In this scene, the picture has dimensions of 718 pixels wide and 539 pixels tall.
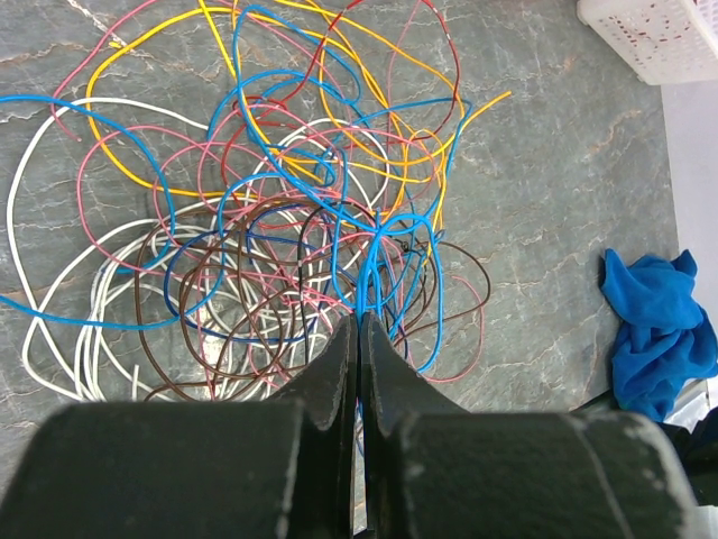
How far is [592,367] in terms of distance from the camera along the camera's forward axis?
0.47m

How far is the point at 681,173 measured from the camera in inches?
25.64

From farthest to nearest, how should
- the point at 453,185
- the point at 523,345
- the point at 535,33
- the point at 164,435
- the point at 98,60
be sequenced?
the point at 535,33 → the point at 523,345 → the point at 453,185 → the point at 98,60 → the point at 164,435

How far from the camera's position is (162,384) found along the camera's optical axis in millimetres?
220

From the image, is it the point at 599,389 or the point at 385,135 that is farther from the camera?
the point at 599,389

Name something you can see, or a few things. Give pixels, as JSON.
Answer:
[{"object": "blue cable", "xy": [374, 264]}]

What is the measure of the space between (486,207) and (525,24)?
0.21 meters

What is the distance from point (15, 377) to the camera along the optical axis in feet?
0.61

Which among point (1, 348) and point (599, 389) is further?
point (599, 389)

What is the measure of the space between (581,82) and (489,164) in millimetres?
212

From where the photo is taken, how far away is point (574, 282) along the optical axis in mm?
462

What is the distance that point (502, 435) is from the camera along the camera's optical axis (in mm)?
32

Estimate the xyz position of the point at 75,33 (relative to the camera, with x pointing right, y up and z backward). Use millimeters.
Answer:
(-138, 114, -208)

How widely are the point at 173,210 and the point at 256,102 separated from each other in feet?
0.28

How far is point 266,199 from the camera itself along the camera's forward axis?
0.819ft

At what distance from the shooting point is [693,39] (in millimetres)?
464

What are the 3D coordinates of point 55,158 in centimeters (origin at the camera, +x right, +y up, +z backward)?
(-14.3, 5.2, -20.0)

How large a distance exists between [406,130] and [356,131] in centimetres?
4.8
